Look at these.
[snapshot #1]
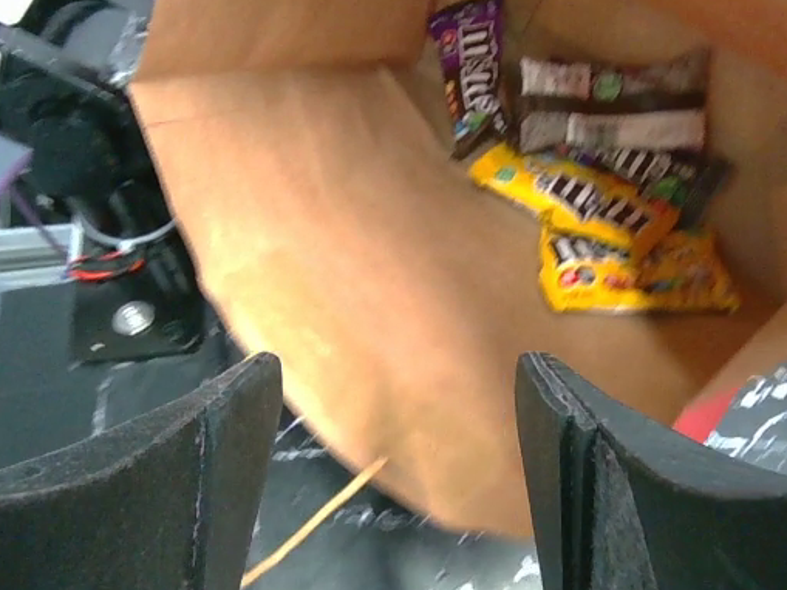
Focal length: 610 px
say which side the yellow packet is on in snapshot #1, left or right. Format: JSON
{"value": "right"}
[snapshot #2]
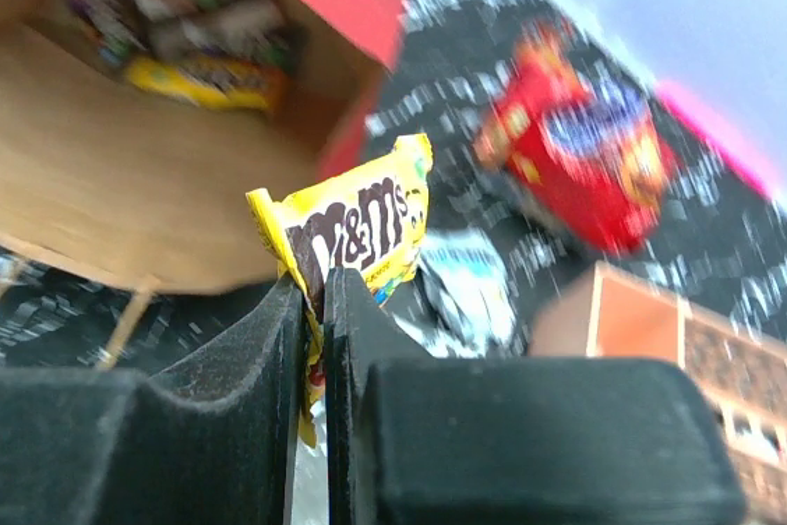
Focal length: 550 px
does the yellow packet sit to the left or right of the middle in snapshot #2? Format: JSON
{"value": "left"}
